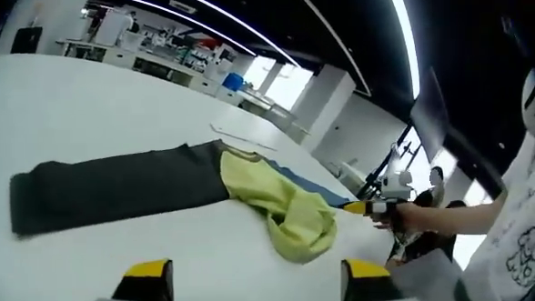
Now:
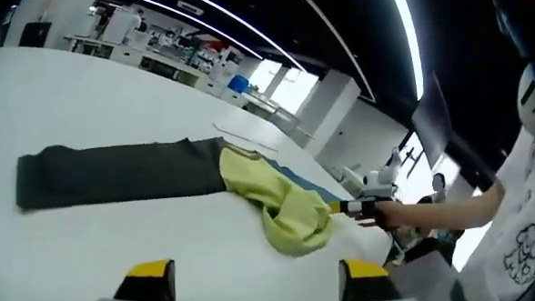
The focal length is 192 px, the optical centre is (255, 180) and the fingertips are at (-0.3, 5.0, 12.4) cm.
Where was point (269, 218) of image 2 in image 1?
[274, 225]
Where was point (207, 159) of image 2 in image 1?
[207, 164]
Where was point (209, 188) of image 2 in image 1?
[212, 197]
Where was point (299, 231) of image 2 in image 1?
[305, 237]
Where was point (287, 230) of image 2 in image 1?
[292, 237]
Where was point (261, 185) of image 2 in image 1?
[265, 191]
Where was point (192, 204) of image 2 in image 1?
[195, 215]
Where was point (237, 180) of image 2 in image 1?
[240, 186]
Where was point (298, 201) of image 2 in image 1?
[303, 206]
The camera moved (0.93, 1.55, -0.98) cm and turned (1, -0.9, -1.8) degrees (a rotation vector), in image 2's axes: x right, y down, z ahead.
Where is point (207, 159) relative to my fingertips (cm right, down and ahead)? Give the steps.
In image 1: (207, 164)
Lens distortion: small
With the camera's turn undone = (207, 164) rotated by (-1, 0.9, 1.8) degrees = (211, 166)
Parallax in y = 166 - 159 = 7 px, too small to triangulate
Depth ≈ 36.2 cm
Right of the camera ≈ -9.2 cm
Down from the camera ≈ -4.0 cm
Offset = (right, down, depth) - fingertips = (-9.2, -4.0, 36.2) - (-0.3, 5.0, 12.4) = (-8.9, -9.0, 23.8) cm
Would the fingertips close on that exact spot? no
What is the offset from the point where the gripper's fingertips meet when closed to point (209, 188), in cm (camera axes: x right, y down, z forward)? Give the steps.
In image 1: (212, 197)
Lens distortion: small
With the camera's turn undone = (212, 197) rotated by (-1, 0.9, 1.8) degrees = (215, 199)
Parallax in y = 199 - 188 = 11 px
Pixels from centre = 199 - 180 = 19 px
Depth = (focal length * move down - pixels from centre * move ahead) / parallax = (192 * 1.55 - 19 * (-0.98)) / 11 = (297.6 - (-18.62)) / 11 = 316.22 / 11 = 28.7 cm
Right of the camera = (x - centre x) * depth / focal length = (209 - 255) * 28.7 / 192 = -6.9 cm
Down from the camera = (y - centre y) * depth / focal length = (188 - 180) * 28.7 / 192 = 1.2 cm
Offset = (right, down, depth) - fingertips = (-6.9, 1.2, 28.7) - (-0.3, 5.0, 12.4) = (-6.6, -3.8, 16.3) cm
Would the fingertips close on that exact spot? no
